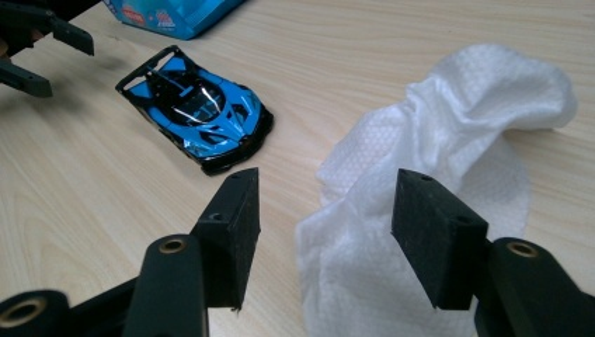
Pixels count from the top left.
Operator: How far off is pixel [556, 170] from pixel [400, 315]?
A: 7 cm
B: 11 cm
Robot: B
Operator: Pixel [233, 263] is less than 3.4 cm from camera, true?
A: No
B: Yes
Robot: A
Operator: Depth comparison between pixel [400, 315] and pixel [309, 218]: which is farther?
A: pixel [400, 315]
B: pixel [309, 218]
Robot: B
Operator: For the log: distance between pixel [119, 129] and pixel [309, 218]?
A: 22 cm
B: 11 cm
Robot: A
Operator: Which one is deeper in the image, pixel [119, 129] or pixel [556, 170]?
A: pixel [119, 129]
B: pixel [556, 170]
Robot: A
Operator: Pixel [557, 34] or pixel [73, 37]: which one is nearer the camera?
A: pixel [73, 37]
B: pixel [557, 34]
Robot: B
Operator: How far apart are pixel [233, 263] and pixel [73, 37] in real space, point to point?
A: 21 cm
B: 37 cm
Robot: B
